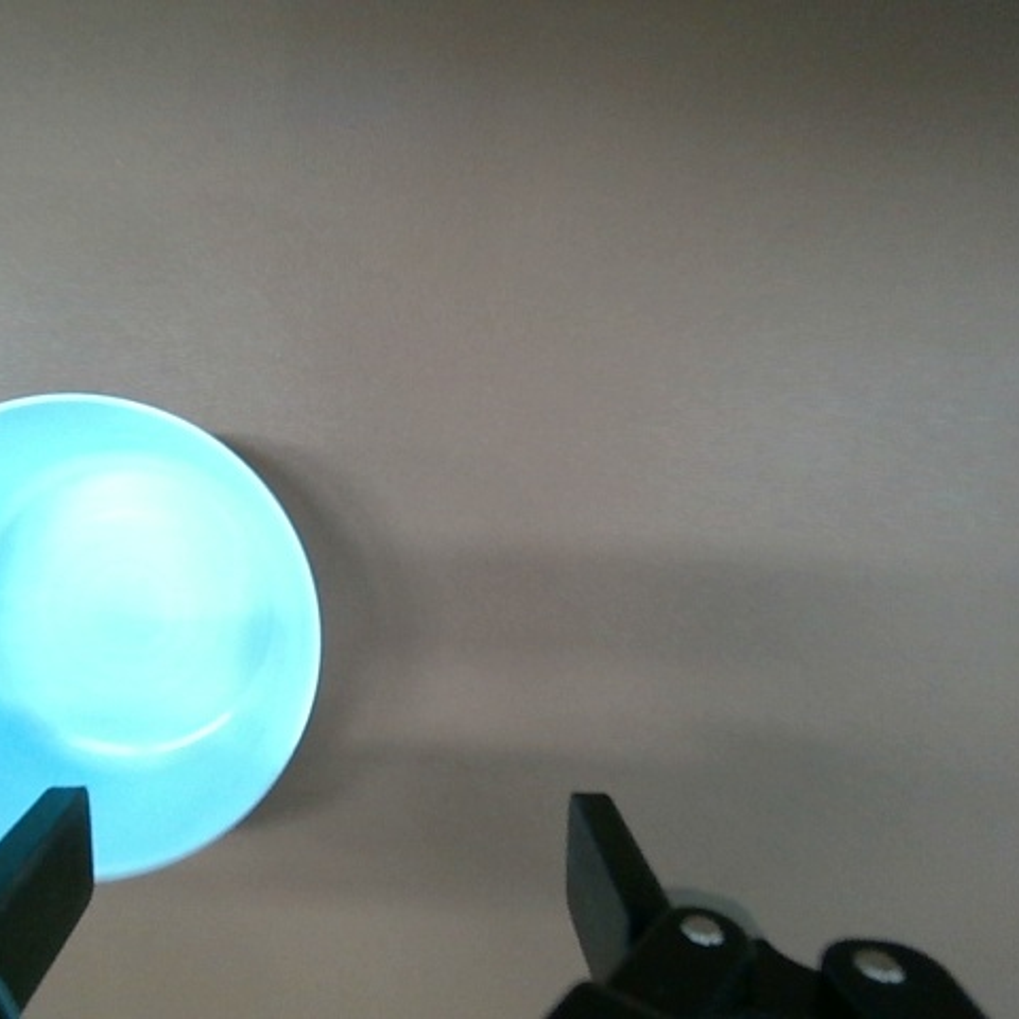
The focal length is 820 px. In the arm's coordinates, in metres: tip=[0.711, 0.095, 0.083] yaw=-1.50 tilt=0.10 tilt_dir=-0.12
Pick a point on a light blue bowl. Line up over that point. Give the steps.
Light blue bowl: pixel (73, 593)
Spot straight below the gripper: (348, 708)
Error right in the image ≈ -0.079 m
Error up in the image ≈ 0.036 m
Image right, in the arm's axes = (cos(yaw), sin(yaw)) = (cos(-1.50), sin(-1.50)) = (0.071, -0.997)
Image up, in the arm's axes = (-sin(yaw), cos(yaw)) = (0.997, 0.071)
Move = error right × image right + error up × image up = -0.079 × (0.071, -0.997) + 0.036 × (0.997, 0.071) = (0.030, 0.081) m
Goal = tip + move = (0.711, 0.095) + (0.030, 0.081) = (0.741, 0.176) m
Distance to move = √(0.030² + 0.081²) = 0.086 m
Lined up already (within 0.02 m)? 0.086 ≥ 0.02, so no
